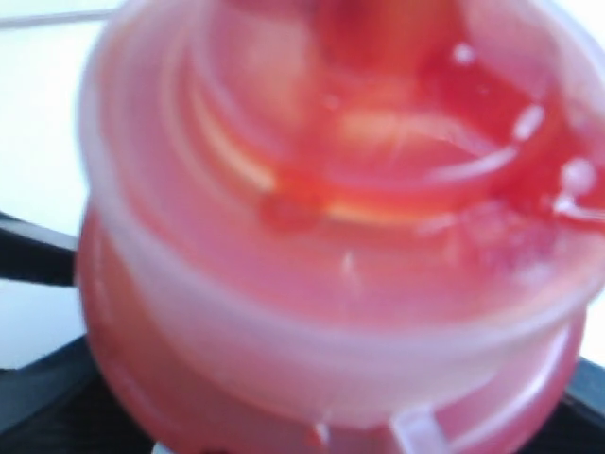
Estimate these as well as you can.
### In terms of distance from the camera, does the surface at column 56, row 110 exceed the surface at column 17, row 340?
Yes

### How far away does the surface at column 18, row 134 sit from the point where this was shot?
22.3 centimetres

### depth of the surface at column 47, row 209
21.2 centimetres

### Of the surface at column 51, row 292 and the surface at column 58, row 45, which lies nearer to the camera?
The surface at column 51, row 292

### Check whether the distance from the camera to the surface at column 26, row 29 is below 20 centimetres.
No

